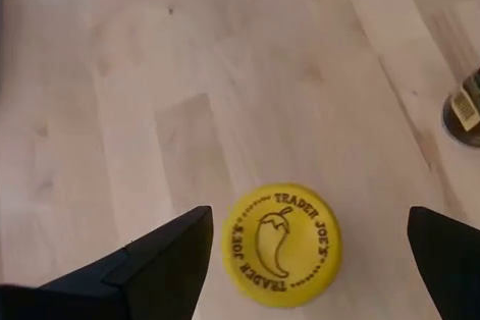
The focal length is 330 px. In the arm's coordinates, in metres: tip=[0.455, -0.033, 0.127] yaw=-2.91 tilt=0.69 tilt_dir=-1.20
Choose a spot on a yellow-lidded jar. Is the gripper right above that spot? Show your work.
Yellow-lidded jar: pixel (281, 243)
Going straight down, the gripper lands at: (314, 234)
Error right in the image ≈ -0.012 m
Error up in the image ≈ -0.003 m
Image right, in the arm's axes = (cos(yaw), sin(yaw)) = (cos(-2.91), sin(-2.91)) = (-0.973, -0.230)
Image up, in the arm's axes = (-sin(yaw), cos(yaw)) = (0.230, -0.973)
Move = error right * image right + error up * image up = -0.012 * (-0.973, -0.230) + (-0.003) * (0.230, -0.973) = (0.011, 0.006) m
New position = tip + move = (0.455, -0.033) + (0.011, 0.006) = (0.466, -0.027) m
Length of the move = sqrt(0.011^2 + 0.006^2) = 0.013 m
Lined up (within 0.02 m)? 0.013 < 0.02, so yes
